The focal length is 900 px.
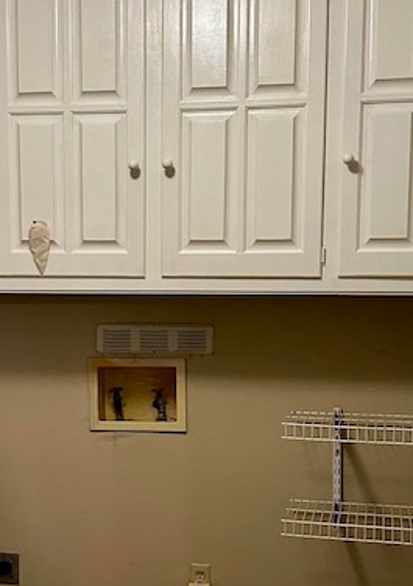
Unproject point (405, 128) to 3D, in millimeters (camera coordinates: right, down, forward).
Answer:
(557, -455, 2564)

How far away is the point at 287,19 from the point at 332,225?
589 millimetres

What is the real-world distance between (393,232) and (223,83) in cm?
65

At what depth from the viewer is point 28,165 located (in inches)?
108

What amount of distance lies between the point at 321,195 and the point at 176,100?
0.51 metres

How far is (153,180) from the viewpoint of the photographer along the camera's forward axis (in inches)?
106

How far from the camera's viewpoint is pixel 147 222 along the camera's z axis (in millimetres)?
2691

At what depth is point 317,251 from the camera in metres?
2.60

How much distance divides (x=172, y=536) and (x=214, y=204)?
114 centimetres

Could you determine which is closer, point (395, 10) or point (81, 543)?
point (395, 10)

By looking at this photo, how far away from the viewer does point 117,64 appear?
269cm

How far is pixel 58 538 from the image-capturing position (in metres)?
3.05

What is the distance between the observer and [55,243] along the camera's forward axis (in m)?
2.74

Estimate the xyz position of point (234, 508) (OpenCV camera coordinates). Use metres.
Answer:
(0.09, 0.72, 2.96)

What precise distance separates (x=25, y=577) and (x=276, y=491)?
3.07 ft

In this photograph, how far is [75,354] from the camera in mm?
3037

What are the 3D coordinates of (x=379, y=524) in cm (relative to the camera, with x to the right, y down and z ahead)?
(56, 75, 286)

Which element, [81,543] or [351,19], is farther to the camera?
[81,543]

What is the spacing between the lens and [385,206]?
2.58m

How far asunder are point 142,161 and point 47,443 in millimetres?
1037

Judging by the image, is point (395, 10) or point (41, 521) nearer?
point (395, 10)
